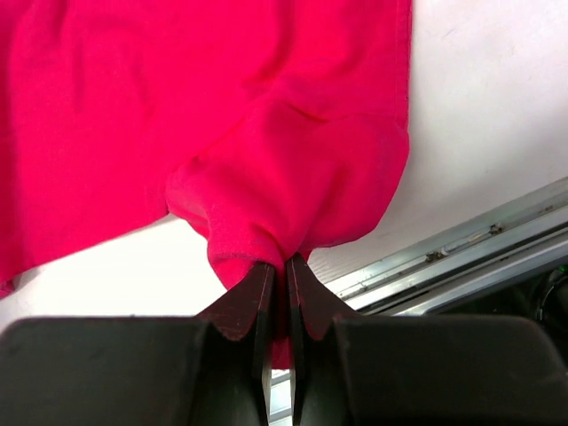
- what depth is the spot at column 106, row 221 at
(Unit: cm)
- approximately 29.5cm
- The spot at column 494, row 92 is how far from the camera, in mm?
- approximately 219mm
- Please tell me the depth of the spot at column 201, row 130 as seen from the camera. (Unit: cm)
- approximately 26.7cm
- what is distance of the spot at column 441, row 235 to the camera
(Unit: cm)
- approximately 24.1cm
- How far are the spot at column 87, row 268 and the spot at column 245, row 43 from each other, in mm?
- approximately 230mm
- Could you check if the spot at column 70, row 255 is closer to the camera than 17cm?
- no
